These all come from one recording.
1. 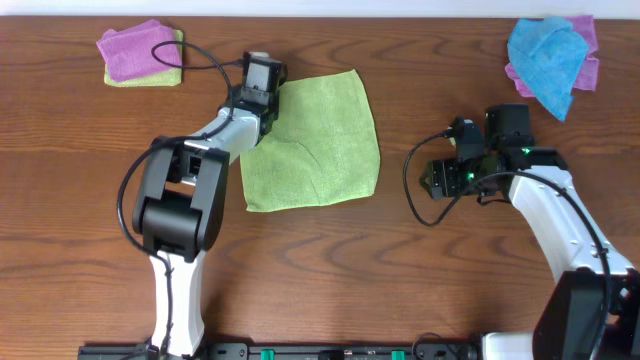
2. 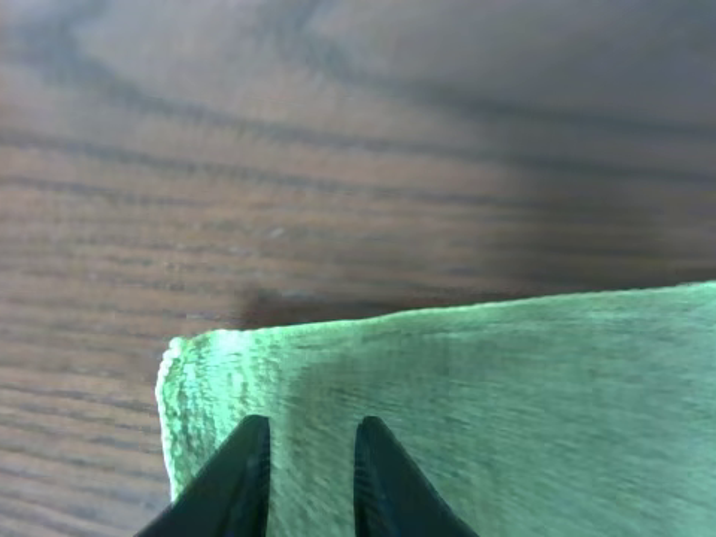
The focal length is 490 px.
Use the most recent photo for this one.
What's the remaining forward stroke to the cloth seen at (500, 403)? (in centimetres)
About 1.2 centimetres.
